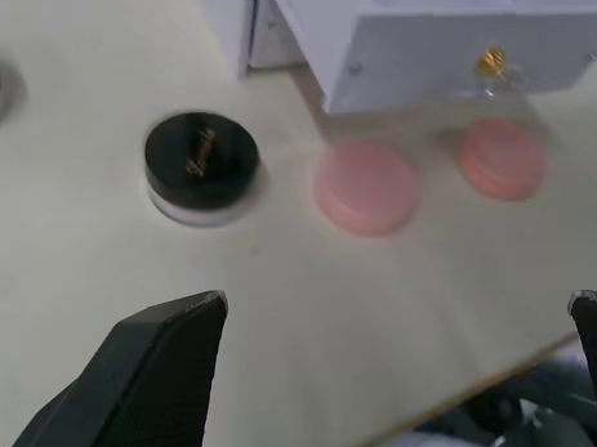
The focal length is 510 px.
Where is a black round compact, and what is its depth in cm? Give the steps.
Position in the image: (200, 153)
Edges: (202, 112), (202, 226)
Span in the image = 226 − 112 = 114 px
True span ≈ 5.6 cm
Distance = focal length × true span / span in the image = 510 × 5.6 / 114 = 25.1 cm
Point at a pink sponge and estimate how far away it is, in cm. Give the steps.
Position in the image: (366, 188)
Edges: (319, 171), (415, 207)
Span in the image = √((415 − 319)² + (207 − 171)²) = 103 px
True span ≈ 5.5 cm
Distance = focal length × true span / span in the image = 510 × 5.5 / 103 = 27.2 cm
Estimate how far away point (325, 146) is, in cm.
29.4
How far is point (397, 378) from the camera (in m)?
0.235
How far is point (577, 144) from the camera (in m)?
0.358
